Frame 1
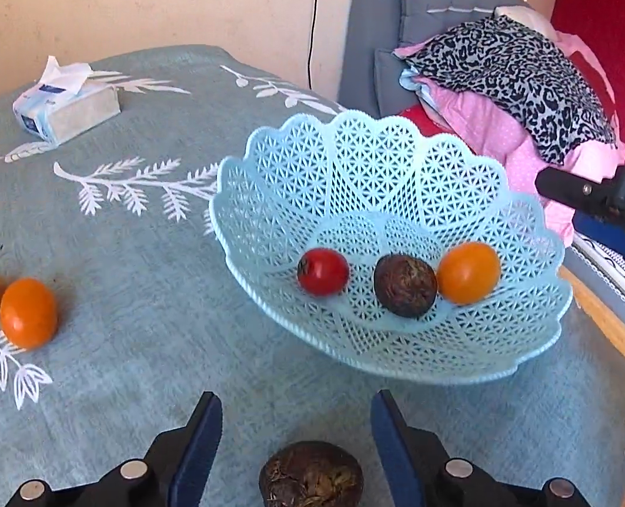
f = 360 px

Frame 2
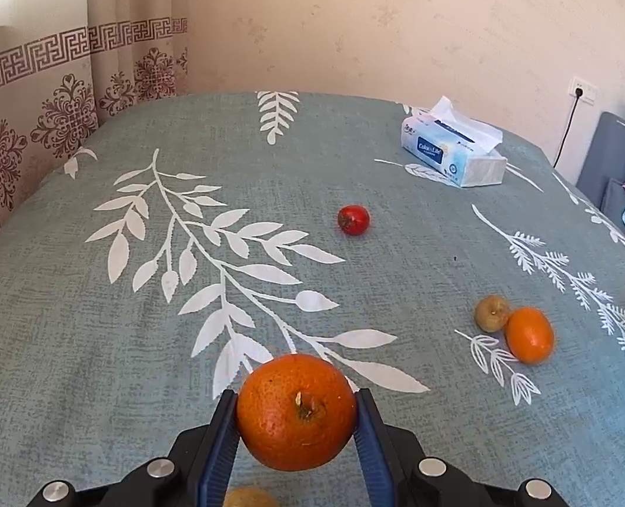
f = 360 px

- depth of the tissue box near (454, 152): 40.4 cm
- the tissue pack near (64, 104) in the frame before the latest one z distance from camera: 28.8 cm
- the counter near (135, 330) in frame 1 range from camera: 17.7 cm
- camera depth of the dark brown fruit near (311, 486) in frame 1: 10.8 cm
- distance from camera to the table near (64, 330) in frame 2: 18.9 cm
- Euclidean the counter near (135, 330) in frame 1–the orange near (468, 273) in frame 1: 19.2 cm
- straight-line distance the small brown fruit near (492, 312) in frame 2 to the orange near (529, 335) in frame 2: 3.2 cm
